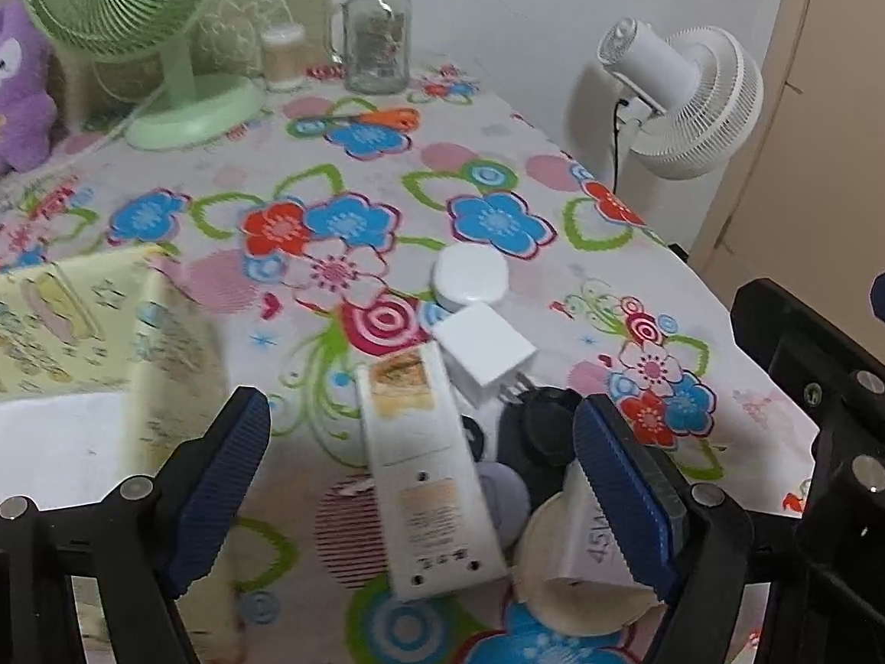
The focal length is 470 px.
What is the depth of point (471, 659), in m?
0.14
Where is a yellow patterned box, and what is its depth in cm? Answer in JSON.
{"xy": [92, 322], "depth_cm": 18.0}
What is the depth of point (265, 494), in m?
0.20
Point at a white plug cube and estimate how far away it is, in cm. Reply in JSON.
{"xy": [483, 349], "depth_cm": 23.6}
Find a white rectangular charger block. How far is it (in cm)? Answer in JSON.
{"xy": [440, 539], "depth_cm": 16.1}
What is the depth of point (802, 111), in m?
0.79
